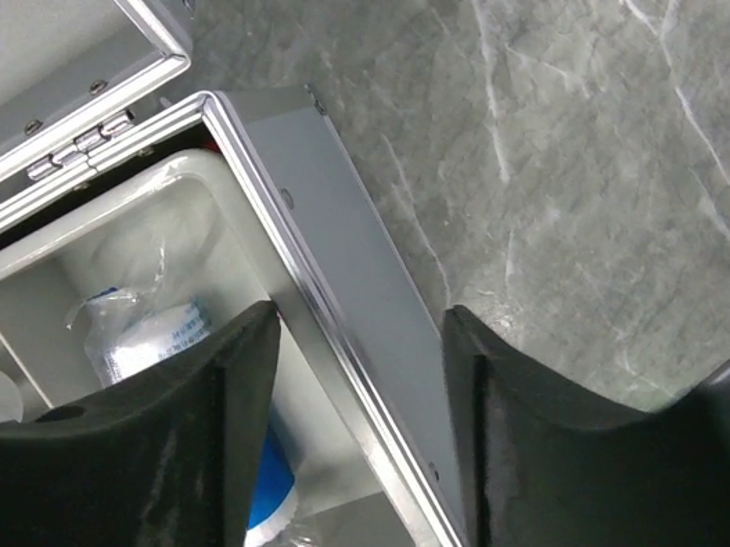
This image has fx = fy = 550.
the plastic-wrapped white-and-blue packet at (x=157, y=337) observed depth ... 16 cm.
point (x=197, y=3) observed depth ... 23 cm.
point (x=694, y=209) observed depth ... 23 cm.
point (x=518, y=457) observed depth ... 7 cm.
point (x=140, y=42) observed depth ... 13 cm.
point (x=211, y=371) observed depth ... 9 cm.
